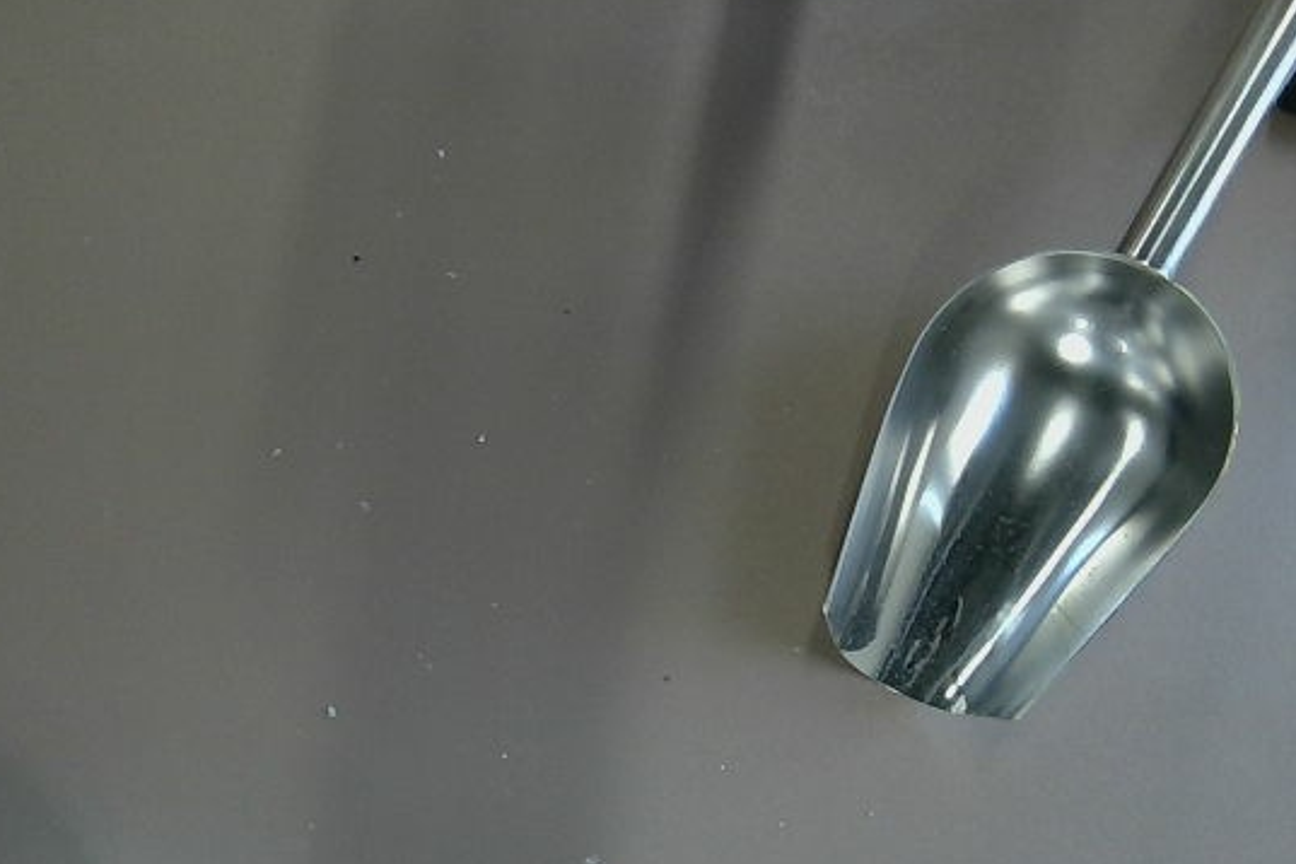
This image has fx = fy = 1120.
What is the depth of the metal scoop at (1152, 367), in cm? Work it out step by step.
Physical size ≈ 7.9 cm
Edges: (1025, 258), (1234, 437)
Apparent size = √((1234 − 1025)² + (437 − 258)²) = 275 px
Distance from the camera = focal length × physical size / apparent size = 1120 × 7.9 / 275 = 32.2 cm
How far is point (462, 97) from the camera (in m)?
0.359
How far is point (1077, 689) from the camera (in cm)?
36.1
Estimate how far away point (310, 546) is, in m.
0.356
